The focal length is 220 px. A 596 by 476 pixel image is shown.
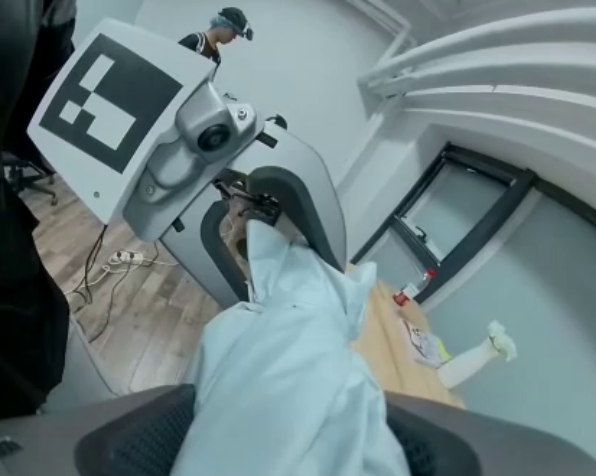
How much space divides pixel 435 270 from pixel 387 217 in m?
0.79

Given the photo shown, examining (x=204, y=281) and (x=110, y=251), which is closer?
(x=204, y=281)

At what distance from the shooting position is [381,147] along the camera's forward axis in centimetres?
215.8

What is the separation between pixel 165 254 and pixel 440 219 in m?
1.99

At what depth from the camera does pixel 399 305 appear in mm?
791

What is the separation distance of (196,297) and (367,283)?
4.101 feet

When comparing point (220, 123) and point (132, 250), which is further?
point (132, 250)

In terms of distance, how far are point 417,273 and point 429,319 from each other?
13.87 inches

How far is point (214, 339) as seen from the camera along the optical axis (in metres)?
0.09

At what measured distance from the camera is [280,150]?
0.447 feet

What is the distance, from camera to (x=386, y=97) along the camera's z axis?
6.829 feet

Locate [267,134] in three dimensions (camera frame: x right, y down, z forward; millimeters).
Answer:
(-18, -67, 135)

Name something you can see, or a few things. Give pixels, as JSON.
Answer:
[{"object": "bunched cloth", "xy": [274, 437]}]

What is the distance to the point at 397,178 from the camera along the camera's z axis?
1815 mm

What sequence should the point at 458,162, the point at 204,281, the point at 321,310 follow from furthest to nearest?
the point at 458,162, the point at 204,281, the point at 321,310

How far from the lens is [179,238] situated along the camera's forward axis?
0.413ft

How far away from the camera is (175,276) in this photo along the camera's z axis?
3.901 feet

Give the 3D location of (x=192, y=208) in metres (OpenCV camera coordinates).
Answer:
(-0.065, -0.020, 0.126)
